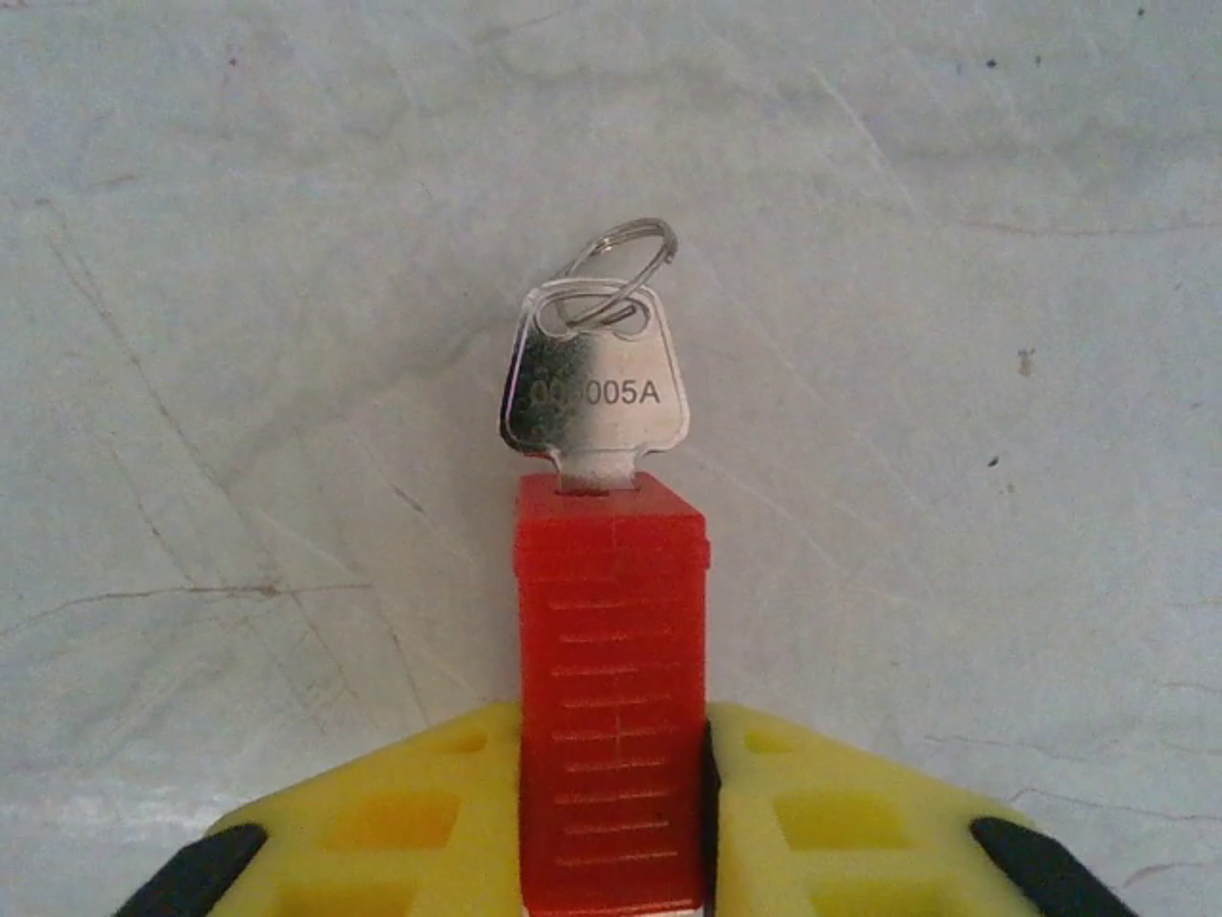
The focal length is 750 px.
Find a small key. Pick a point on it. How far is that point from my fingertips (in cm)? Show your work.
Where the fingertips would meet: at (614, 744), depth ≈ 9.3 cm
Small key: at (596, 400), depth ≈ 9.5 cm
Ahead = object depth − fingertip depth = 9.5 − 9.3 = 0.2 cm
Right of the fingertips ≈ -0.2 cm
Down from the fingertips ≈ -4.3 cm
Total distance = √(ahead² + right² + down²) = √(0.2² + (-0.2)² + (-4.3)²) = 4.3 cm
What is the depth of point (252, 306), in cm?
10.2
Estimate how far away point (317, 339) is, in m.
0.104
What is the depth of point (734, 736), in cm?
8.0
